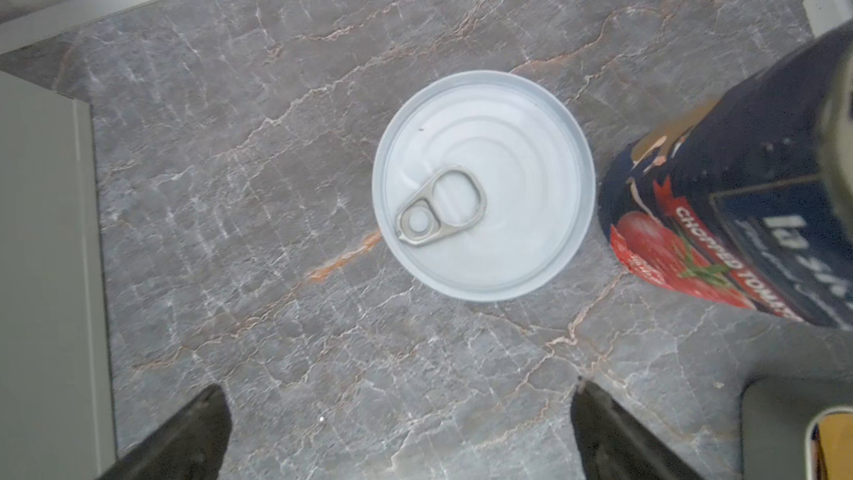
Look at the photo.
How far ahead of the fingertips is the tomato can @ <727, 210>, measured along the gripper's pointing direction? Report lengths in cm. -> 2.3 centimetres
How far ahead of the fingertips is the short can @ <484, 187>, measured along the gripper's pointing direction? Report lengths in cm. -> 5.7 centimetres
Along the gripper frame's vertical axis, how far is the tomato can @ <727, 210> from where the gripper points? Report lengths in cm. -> Up 4.4 centimetres
